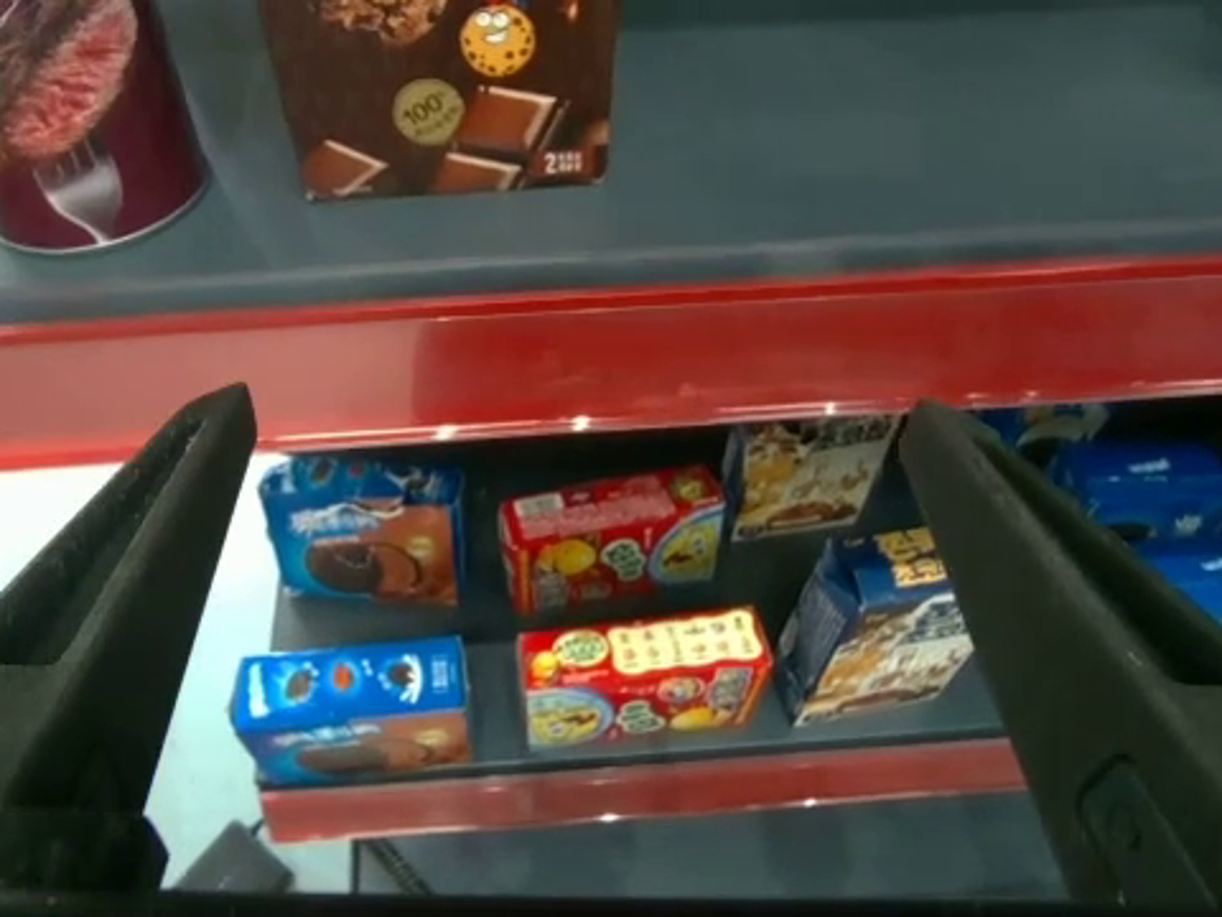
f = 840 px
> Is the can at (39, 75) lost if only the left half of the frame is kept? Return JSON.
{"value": "no"}
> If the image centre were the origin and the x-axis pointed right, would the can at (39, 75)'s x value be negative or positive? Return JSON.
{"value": "negative"}
